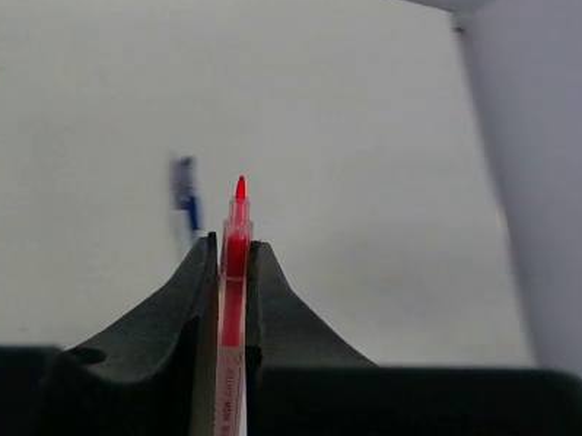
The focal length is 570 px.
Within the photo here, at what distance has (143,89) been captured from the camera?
48.9 cm

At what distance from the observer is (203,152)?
1.692 feet

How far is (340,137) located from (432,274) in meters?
0.20

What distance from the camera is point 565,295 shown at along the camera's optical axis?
78.3cm

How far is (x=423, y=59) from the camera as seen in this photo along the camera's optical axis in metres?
0.75

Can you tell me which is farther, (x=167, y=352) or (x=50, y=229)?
(x=50, y=229)

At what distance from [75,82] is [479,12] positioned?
63.1 cm

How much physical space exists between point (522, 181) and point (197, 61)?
1.677 ft

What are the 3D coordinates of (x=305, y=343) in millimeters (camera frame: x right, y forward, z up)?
(2, 83, -18)

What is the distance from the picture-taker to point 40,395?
3.2 centimetres

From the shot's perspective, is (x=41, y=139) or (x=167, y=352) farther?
(x=41, y=139)

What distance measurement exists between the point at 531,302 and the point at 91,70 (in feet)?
2.17

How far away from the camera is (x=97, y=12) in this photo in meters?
0.47

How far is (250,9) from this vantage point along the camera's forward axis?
58.2cm

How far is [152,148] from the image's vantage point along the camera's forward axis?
485mm

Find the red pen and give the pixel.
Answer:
[229,372]

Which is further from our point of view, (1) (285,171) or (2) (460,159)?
(2) (460,159)

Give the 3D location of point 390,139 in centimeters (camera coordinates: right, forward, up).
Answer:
(11.7, 67.9, 9.4)
